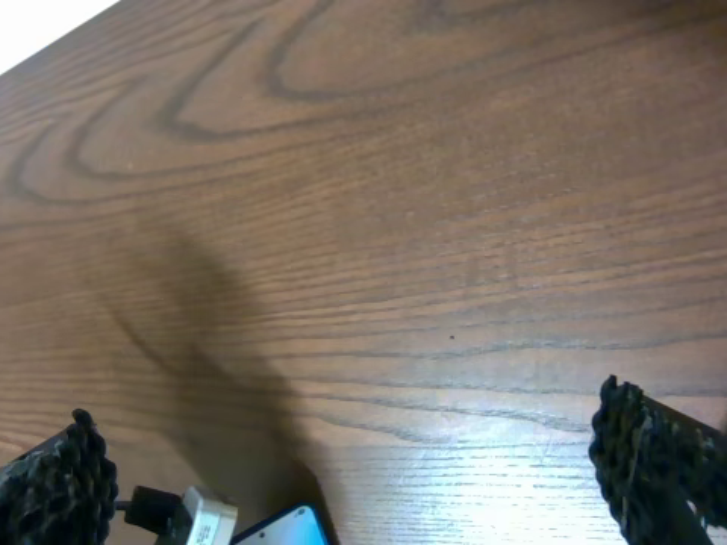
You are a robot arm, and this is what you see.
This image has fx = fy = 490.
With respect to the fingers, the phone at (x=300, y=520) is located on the left.
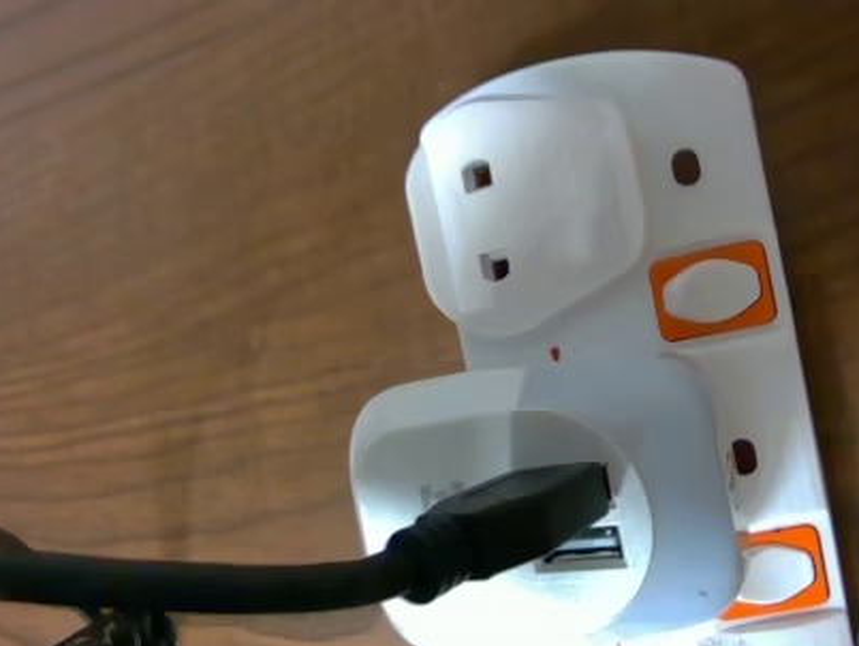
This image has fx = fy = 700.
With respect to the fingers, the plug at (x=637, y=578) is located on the right.
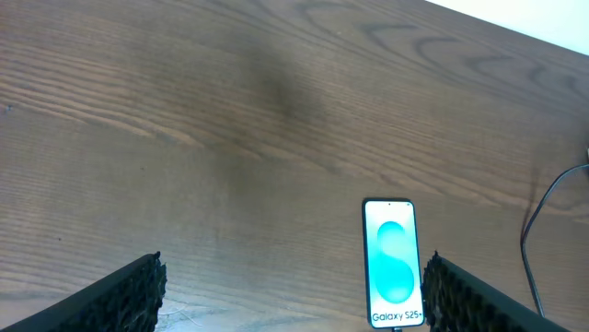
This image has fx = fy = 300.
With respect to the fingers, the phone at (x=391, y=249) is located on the right.
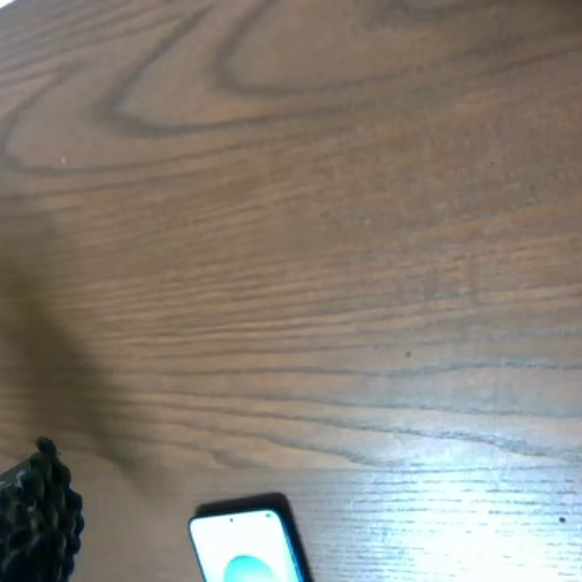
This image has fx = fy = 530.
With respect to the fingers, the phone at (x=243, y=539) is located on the left.
